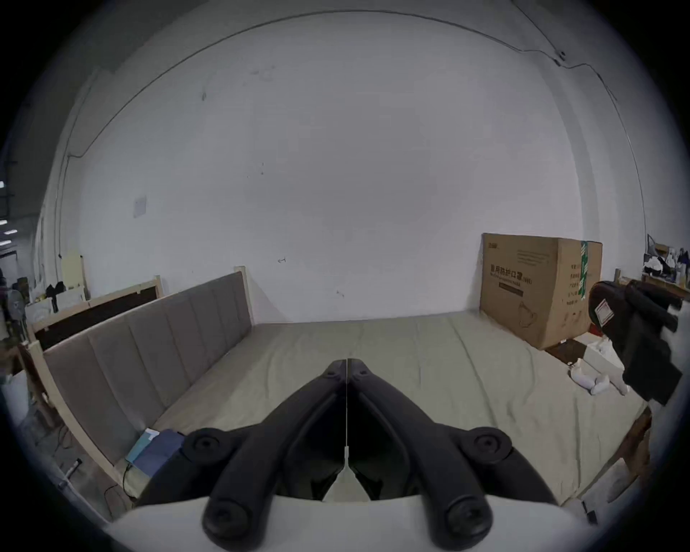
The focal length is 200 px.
What's the range from the camera to the spot at pixel (465, 238)?
A) 289.2 cm
B) 110.2 cm
C) 68.0 cm
D) 178.5 cm
B
Which has the larger depth value, the spot at pixel (199, 247) or the spot at pixel (285, 389)?
A) the spot at pixel (199, 247)
B) the spot at pixel (285, 389)
A
Compare the depth of the spot at pixel (176, 315) and the spot at pixel (333, 117); which is closer to the camera?
A) the spot at pixel (333, 117)
B) the spot at pixel (176, 315)
B
Let me check the distance from the spot at pixel (333, 117) to the spot at pixel (207, 155).
A) 156.0 cm
B) 86.8 cm
B
Let me know the depth of the spot at pixel (447, 390).
A) 86.3 cm
B) 53.7 cm
C) 138.9 cm
B
For this image, determine the depth of the spot at pixel (207, 155).
A) 101.0 cm
B) 47.8 cm
A
